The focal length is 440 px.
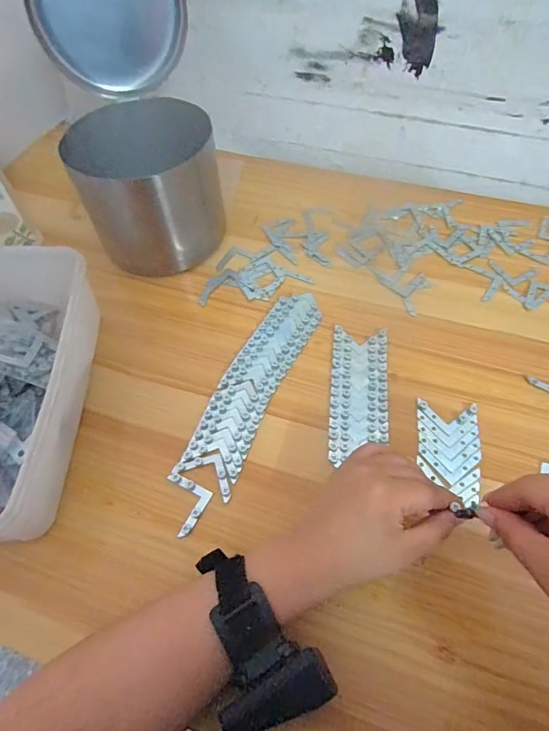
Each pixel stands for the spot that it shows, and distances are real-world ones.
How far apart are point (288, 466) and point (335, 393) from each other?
8.3cm

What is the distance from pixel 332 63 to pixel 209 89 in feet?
0.516

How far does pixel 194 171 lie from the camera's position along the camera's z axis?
418 millimetres

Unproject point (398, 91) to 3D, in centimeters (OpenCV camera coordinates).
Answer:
(14.2, -31.2, 49.7)

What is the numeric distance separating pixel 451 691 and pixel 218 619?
6.62 inches

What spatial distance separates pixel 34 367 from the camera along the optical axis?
0.389 m

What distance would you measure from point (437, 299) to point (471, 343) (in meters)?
0.060

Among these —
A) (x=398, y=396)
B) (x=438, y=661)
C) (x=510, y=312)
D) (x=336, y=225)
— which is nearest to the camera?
(x=438, y=661)

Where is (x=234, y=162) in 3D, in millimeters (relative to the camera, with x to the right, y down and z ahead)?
(-55, -280, 600)

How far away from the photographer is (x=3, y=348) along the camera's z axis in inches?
15.46

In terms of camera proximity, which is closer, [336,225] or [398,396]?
[398,396]

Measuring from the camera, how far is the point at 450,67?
1.505 ft

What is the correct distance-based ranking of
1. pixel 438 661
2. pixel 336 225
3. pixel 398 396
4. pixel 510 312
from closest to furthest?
pixel 438 661
pixel 398 396
pixel 510 312
pixel 336 225

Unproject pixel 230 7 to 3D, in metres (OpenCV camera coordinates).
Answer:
(-0.048, -0.395, 0.482)

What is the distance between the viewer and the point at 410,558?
0.289m

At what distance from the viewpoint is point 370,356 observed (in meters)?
0.433

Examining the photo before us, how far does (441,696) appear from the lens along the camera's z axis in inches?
11.53

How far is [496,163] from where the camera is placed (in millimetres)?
525

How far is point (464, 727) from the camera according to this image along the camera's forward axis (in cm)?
28.4

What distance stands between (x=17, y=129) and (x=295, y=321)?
0.477 meters

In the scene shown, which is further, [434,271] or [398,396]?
[434,271]

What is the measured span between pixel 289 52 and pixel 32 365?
44.9cm

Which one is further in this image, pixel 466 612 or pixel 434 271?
pixel 434 271
